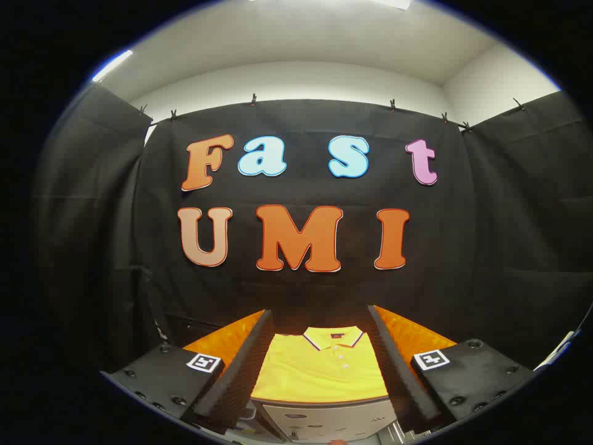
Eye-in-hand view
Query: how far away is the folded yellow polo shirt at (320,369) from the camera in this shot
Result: 12.7 inches
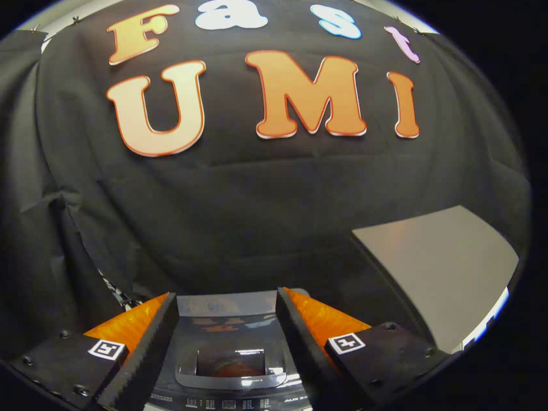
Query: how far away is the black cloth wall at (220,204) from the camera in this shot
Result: 25.7 inches
